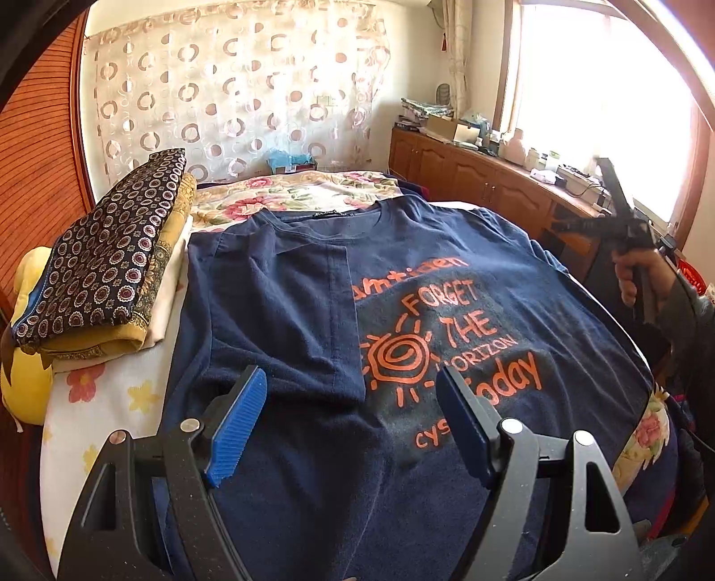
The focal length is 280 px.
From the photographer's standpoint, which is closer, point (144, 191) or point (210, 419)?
point (210, 419)

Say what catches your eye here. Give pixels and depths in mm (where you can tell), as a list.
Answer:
- wooden cabinet (469, 174): 1395 mm
- yellow soft toy (22, 379)
- navy T-shirt (402, 286): 260 mm

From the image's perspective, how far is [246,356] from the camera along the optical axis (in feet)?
0.588

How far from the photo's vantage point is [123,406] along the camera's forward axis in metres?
0.147

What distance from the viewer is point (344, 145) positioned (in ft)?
6.160

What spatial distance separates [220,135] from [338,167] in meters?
0.939

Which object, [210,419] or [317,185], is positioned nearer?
[210,419]

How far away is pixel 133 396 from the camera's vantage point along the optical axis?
0.512ft

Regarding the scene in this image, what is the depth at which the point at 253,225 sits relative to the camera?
330 mm

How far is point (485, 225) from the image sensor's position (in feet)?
1.289

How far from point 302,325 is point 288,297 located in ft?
0.118

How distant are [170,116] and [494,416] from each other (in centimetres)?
213.4

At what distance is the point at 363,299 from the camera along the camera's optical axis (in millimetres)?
247

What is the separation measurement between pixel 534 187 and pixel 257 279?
137.1cm

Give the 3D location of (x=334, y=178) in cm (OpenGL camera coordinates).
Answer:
(-7.9, 62.0, -129.2)

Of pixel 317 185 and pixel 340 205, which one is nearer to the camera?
pixel 340 205

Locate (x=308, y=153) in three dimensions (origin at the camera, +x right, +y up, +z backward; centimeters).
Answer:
(-31.0, 110.6, -183.4)

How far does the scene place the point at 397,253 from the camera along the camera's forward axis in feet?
1.011
